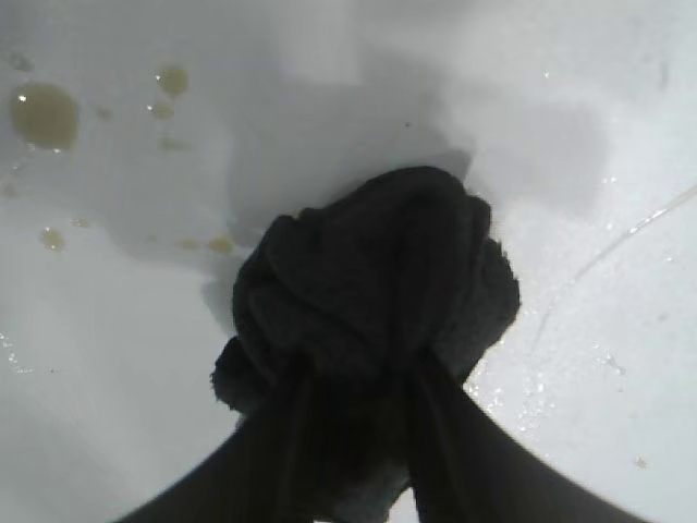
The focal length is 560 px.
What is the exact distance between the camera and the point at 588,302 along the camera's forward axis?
15.1cm

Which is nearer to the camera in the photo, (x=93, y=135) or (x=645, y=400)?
(x=93, y=135)

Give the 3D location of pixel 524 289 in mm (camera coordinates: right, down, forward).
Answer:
(46, 11, 150)

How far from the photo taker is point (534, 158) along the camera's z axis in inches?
5.30

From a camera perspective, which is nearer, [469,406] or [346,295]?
[469,406]

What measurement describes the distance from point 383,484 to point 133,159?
0.10m

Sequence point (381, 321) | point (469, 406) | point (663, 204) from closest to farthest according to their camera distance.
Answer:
1. point (469, 406)
2. point (381, 321)
3. point (663, 204)

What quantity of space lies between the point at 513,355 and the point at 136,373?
115 millimetres

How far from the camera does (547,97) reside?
12.8cm

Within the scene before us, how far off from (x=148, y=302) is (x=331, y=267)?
7.2 cm

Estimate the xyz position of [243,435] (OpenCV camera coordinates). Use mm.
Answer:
(-16, 28, 85)

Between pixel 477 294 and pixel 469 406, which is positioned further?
pixel 477 294

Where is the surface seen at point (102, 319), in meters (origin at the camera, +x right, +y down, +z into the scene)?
(-0.075, 0.021, 0.169)

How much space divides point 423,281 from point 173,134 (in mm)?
74

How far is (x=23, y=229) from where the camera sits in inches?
6.22

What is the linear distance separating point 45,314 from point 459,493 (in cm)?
14.7

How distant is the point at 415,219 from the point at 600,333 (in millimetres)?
70

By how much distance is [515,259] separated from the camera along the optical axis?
0.481 feet

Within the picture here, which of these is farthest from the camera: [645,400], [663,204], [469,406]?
[645,400]

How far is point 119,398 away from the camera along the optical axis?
182 mm

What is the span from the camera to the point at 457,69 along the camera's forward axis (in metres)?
0.13

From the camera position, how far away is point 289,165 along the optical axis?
0.464 feet

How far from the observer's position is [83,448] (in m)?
0.19
